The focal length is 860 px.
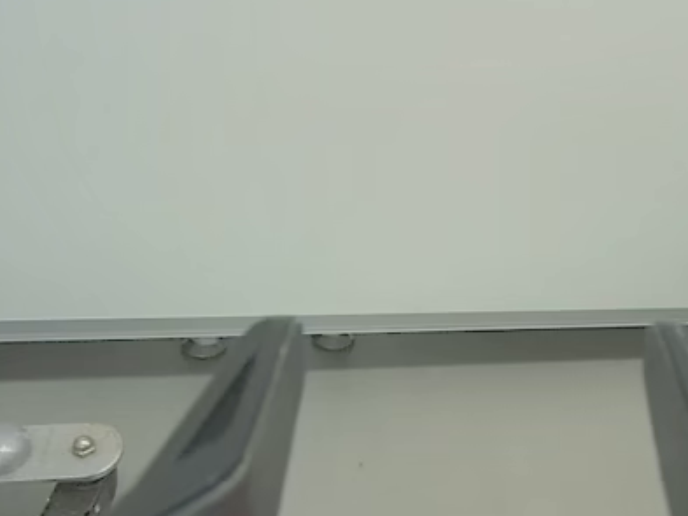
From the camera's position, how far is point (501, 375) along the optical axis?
766 millimetres

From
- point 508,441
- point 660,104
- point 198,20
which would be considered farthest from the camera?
point 508,441

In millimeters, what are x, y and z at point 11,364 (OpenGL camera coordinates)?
(-274, -90, -742)

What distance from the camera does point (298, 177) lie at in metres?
0.618

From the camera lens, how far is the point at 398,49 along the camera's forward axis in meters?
0.568

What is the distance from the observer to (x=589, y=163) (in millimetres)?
635

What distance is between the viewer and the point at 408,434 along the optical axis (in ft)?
2.313

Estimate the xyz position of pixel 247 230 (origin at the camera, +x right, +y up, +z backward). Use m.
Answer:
(-0.068, 0.020, -0.639)

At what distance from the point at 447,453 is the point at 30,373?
354mm

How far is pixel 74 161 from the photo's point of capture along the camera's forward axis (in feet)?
1.943

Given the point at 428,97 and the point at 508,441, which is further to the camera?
the point at 508,441

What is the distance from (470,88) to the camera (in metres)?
0.588

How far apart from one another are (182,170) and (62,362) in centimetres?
24.4

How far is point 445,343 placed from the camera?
799 mm

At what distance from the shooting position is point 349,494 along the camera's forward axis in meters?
0.652

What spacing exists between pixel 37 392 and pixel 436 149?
1.255 feet

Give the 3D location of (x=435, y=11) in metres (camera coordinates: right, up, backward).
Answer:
(0.061, 0.160, -0.554)

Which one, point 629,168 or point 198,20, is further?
point 629,168

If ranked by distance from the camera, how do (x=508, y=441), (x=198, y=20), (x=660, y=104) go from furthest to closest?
(x=508, y=441) → (x=660, y=104) → (x=198, y=20)

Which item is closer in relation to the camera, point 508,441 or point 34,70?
point 34,70

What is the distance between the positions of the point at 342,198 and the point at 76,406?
0.281 metres

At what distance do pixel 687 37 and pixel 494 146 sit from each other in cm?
15.5

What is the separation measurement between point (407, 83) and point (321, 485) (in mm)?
311
